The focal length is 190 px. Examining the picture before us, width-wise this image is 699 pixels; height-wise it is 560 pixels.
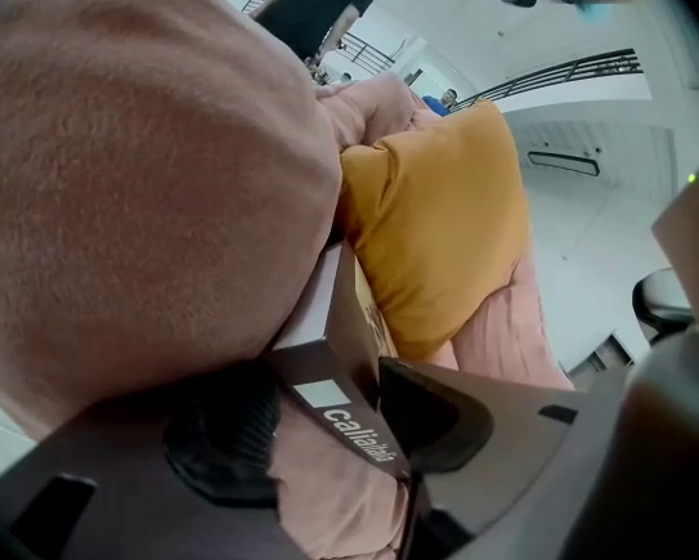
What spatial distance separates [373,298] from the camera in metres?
0.254

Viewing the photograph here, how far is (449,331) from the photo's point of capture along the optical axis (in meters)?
0.315

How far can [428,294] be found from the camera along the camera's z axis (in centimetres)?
25.4

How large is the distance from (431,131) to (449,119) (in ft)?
0.237

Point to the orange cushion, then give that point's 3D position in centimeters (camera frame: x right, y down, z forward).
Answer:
[438, 224], at (10.6, -6.4, 21.8)

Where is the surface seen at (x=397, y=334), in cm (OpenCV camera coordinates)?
(7.2, 8.2, 28.9)

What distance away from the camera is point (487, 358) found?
1.056 ft

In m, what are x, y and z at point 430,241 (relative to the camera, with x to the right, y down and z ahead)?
(0.096, -0.045, 0.221)

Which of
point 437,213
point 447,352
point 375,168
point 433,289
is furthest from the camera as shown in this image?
point 447,352

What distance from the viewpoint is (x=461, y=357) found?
1.191 feet

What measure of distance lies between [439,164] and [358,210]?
0.120 meters

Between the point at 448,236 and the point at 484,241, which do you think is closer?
the point at 448,236

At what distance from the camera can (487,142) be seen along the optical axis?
0.812 feet

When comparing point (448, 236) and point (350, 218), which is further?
point (448, 236)

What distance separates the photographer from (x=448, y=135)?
0.697ft

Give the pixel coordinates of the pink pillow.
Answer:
[111,173]

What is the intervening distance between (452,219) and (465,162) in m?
0.085

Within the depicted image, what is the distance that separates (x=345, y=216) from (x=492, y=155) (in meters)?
0.291

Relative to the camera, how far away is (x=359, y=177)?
0.177 metres
